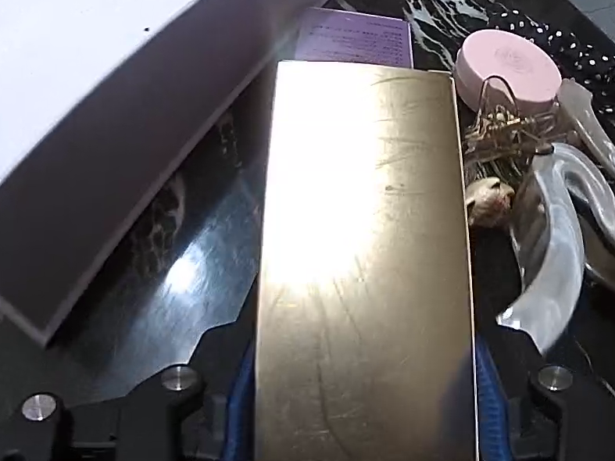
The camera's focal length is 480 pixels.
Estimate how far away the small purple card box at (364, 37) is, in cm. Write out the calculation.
Actual span ~ 5.0 cm
Edge pixels: (299, 33), (411, 41)
Span in the image = sqrt((411 - 299)**2 + (41 - 33)**2) = 112 px
Depth = focal length * actual span / span in the image = 480 * 5.0 / 112 = 21.4 cm
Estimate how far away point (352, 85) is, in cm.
11.0
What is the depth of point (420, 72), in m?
0.115
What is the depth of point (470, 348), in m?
0.088
